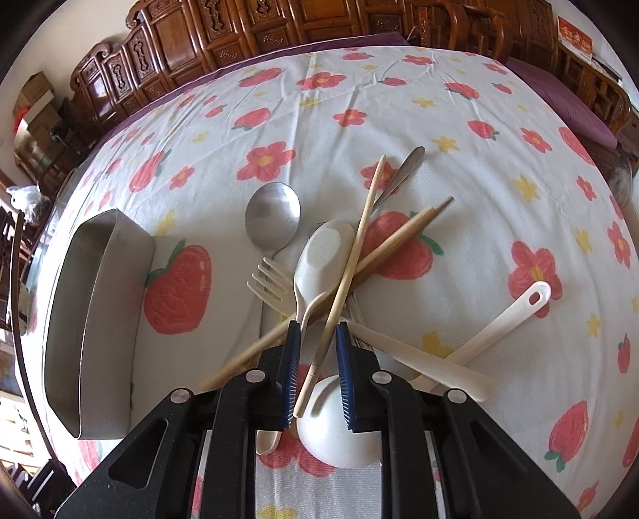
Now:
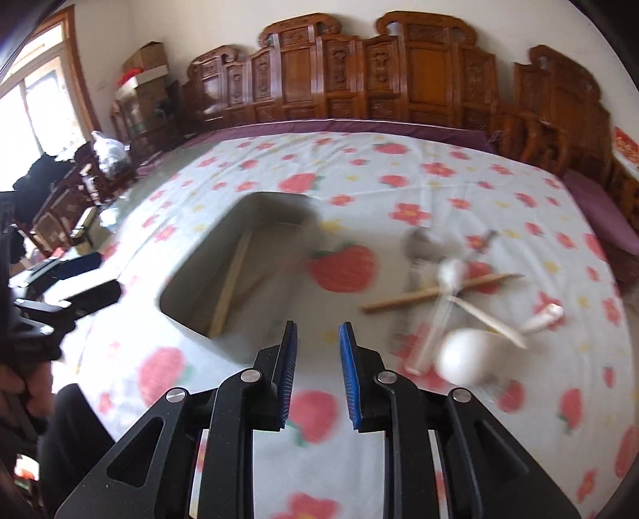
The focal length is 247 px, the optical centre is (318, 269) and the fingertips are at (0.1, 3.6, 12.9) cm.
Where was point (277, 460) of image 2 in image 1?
out of view
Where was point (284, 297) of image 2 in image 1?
[126, 354]
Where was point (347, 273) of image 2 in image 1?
[178, 300]
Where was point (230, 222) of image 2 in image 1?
[75, 265]
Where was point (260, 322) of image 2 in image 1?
[105, 394]
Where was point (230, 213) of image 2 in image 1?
[68, 255]
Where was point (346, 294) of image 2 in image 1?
[178, 335]
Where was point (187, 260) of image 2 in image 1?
[49, 329]
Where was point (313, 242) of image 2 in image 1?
[142, 262]
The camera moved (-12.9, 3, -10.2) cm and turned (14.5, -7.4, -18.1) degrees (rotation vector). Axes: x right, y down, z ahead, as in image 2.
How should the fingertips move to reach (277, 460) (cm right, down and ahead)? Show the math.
Match in image 1: out of view, so can't triangulate
Depth ≈ 15.5 cm
Right of the camera ≈ -3.3 cm
Down from the camera ≈ 15.7 cm
Offset = (right, down, depth) − fingertips = (-3.3, 15.7, 15.5) − (0.1, 3.6, 12.9) = (-3.4, 12.1, 2.6) cm
Between the fingers? no
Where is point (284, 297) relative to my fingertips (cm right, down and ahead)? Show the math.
Match in image 1: (126, 354)
Lens distortion: too large to triangulate
Depth ≈ 25.0 cm
Right of the camera = (x − centre x) × depth / focal length = (284 − 318) × 25.0 / 247 = -3.4 cm
Down from the camera = (y − centre y) × depth / focal length = (297 − 269) × 25.0 / 247 = 2.8 cm
Offset = (right, down, depth) − fingertips = (-3.4, 2.8, 25.0) − (0.1, 3.6, 12.9) = (-3.5, -0.8, 12.1) cm
Between the fingers? no
